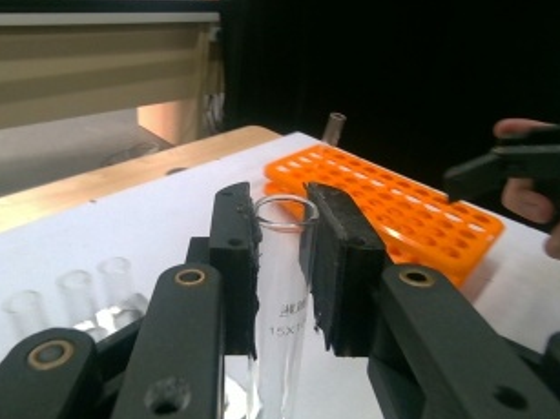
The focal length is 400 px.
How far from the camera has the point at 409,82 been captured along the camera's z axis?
1.146 m

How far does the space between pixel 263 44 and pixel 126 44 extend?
568 mm

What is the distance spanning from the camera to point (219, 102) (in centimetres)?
189.5

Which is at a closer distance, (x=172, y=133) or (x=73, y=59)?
(x=73, y=59)

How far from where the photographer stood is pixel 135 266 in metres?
0.363

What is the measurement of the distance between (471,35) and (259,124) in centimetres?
80.7

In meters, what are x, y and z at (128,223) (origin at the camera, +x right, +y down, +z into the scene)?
(-0.165, 0.015, 0.417)

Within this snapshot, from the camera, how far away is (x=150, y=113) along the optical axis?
7.195 feet

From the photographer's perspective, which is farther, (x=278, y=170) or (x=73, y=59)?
(x=73, y=59)

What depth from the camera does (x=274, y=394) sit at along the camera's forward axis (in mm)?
99

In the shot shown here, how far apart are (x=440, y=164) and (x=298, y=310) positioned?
3.752 ft

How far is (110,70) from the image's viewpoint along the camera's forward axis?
154.1 cm

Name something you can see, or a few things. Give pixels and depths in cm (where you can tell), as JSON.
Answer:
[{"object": "orange rack", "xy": [391, 206], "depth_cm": 43.5}, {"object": "clear glass test tube", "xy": [285, 297]}]

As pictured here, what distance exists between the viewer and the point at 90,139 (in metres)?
2.059

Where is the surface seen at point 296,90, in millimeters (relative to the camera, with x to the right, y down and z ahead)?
(56, -436, 1462)

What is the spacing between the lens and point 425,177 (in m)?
1.183

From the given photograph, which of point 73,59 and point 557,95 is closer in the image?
point 557,95

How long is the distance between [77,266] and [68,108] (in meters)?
1.393
